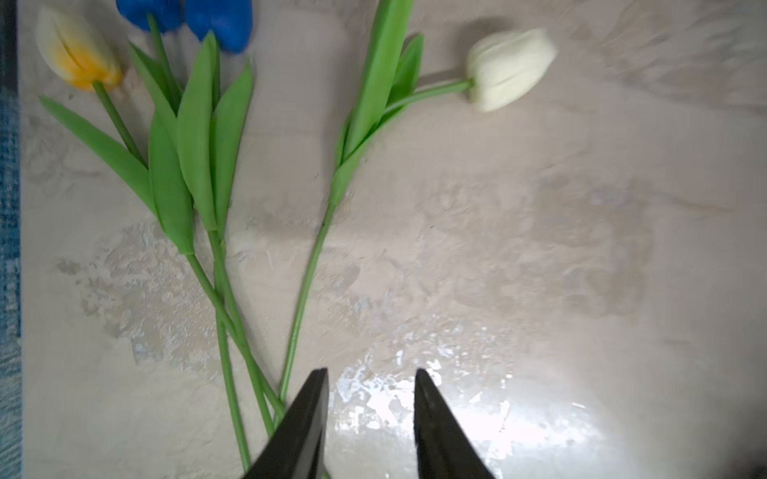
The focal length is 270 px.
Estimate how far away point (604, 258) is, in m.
0.17
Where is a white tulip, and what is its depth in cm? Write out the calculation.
Pixel: (510, 67)
Opposite edges: (491, 34), (523, 95)
Span in pixels = √((523 − 491)² + (95 − 34)²) = 69 px
Real span ≈ 3.7 cm
Depth = focal length × real span / span in pixels = 270 × 3.7 / 69 = 14.5 cm
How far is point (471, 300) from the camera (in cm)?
17.2
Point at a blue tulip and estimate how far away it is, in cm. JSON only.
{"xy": [215, 20], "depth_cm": 15.3}
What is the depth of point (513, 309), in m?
0.17
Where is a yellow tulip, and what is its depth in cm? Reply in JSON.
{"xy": [76, 50], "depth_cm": 15.8}
